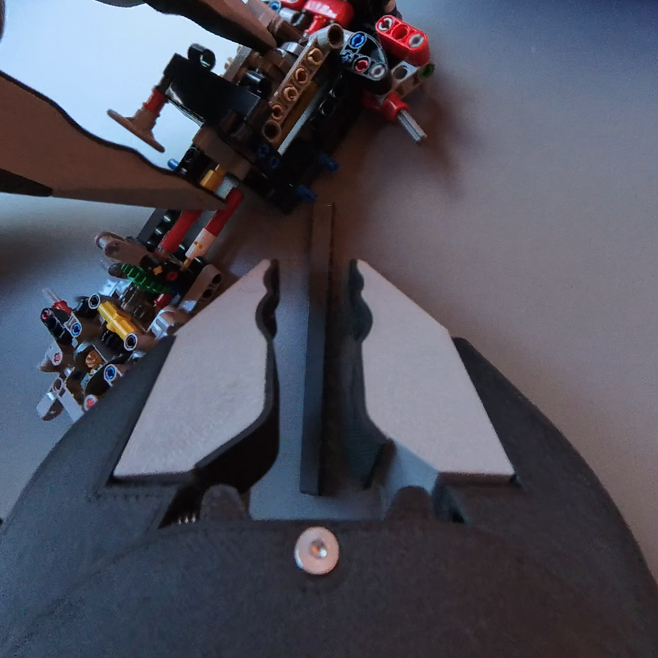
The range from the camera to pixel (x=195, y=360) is 3.4 inches.
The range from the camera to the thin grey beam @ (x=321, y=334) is 6.1 inches.
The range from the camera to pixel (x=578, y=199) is 5.2 inches.
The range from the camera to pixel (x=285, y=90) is 5.1 inches.
